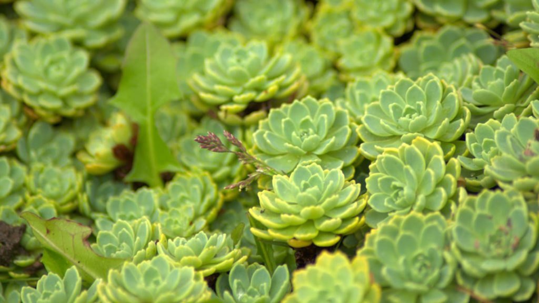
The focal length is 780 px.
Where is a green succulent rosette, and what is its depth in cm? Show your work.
Pixel: (309, 208)
Opposite edges: (252, 216), (364, 199)
Apparent size = sqrt((364 - 252)**2 + (216 - 199)**2) = 113 px
True size ~ 6.0 cm
Depth = focal length * true size / apparent size = 780 * 6.0 / 113 = 41.4 cm
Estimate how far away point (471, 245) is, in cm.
36.7
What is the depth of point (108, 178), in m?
0.520
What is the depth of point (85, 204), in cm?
48.8
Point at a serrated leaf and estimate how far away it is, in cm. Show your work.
Pixel: (148, 99)
Opposite edges: (146, 22), (151, 186)
Apparent size = sqrt((151 - 146)**2 + (186 - 22)**2) = 164 px
True size ~ 10.6 cm
Depth = focal length * true size / apparent size = 780 * 10.6 / 164 = 50.4 cm
